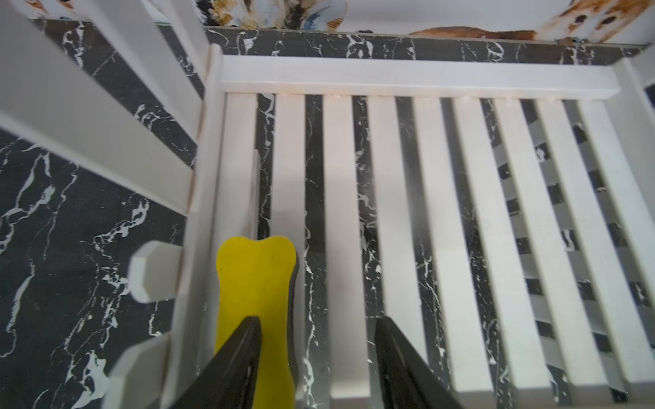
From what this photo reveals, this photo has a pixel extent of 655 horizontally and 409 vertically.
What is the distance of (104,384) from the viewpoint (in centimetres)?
21.2

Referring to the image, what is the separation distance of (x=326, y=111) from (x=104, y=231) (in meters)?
0.273

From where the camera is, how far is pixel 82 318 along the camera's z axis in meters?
0.225

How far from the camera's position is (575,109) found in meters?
0.162

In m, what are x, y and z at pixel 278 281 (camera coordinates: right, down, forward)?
(-0.019, 0.035, 0.103)

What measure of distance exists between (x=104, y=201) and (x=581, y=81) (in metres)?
0.442

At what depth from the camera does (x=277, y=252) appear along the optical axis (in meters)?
0.108

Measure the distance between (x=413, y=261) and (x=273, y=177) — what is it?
0.090 meters

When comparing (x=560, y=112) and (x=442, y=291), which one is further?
(x=560, y=112)

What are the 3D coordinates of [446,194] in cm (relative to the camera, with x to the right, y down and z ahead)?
(7.5, -0.3, 13.6)

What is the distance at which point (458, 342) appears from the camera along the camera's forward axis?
11.5cm

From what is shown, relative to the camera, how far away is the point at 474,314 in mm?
119

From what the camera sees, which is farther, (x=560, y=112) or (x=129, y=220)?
(x=129, y=220)

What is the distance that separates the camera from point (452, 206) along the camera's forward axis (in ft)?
0.440

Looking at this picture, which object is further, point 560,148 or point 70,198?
point 70,198

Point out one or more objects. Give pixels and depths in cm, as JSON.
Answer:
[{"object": "shelf", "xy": [414, 76], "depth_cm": 15.1}, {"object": "yellow eraser", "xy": [255, 283], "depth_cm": 10.4}]

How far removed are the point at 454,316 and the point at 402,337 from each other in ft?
0.194

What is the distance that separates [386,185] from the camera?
136 millimetres
